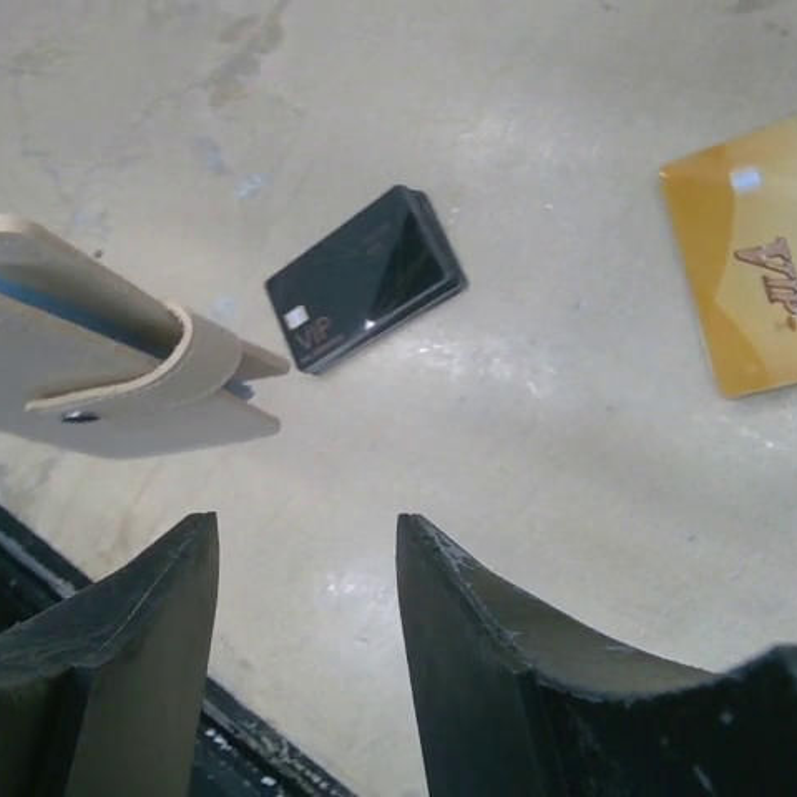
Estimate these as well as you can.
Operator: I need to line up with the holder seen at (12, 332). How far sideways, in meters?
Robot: That's 0.051 m left.
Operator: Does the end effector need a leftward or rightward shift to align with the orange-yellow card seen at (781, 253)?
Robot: Should be right.
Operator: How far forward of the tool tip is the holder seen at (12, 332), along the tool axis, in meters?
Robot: About 0.014 m.
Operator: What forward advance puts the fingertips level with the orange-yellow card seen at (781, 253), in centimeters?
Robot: 12.6 cm.
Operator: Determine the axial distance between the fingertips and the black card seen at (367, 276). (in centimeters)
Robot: Estimated 19.3 cm.
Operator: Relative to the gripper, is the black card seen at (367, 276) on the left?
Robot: nope
